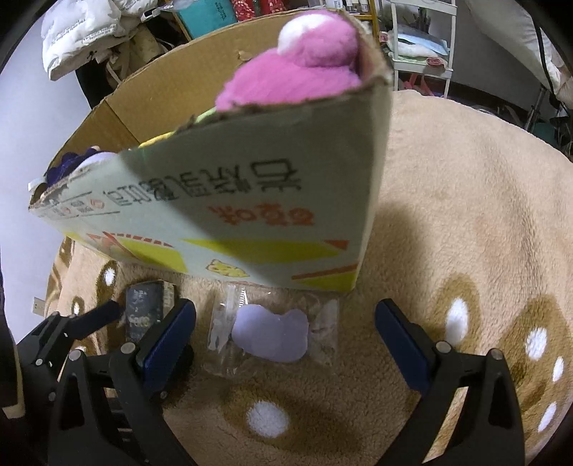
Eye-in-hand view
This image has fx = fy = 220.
extra camera distance the fleece blanket at (466, 200) compared to point (151, 238) (mm): 42
point (467, 153) observed depth (mm): 135
point (390, 356) depth (from camera) (mm): 100
point (421, 161) vs point (207, 353) nearer: point (207, 353)
distance from point (390, 356) to the fleece blanket at (466, 200) (mm): 122
camera proximity point (408, 182) vs point (351, 266): point (351, 266)
Euclidean point (151, 238)–point (421, 161) (mm): 186
